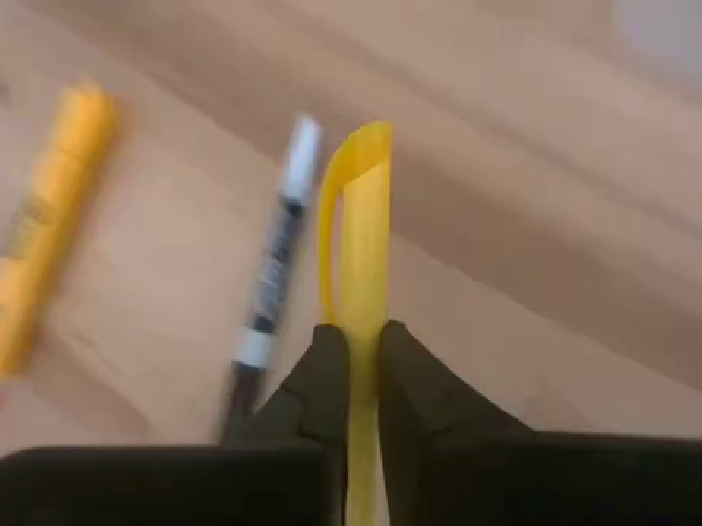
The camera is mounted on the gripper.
Given the black-and-white marker at (x=269, y=285) and the thin yellow marker at (x=351, y=205), return the one closer to the camera. the thin yellow marker
Find the depth of the spot at pixel (x=160, y=352). 17.7 cm
What's the additional depth of the spot at pixel (x=398, y=50) compared with the spot at pixel (x=383, y=411)? 9.8 cm
Tell me if the spot at pixel (x=53, y=123) is nearer to the camera than 10 cm. no
Based on this photo, what's the distance between the thin yellow marker at (x=351, y=205) and the black-and-white marker at (x=269, y=285)? 7.7 cm
what is distance between the spot at pixel (x=383, y=411) and the spot at pixel (x=585, y=174) 12.7 cm
How far is the spot at pixel (x=138, y=309) from me, looking through this camera? 18.0 cm
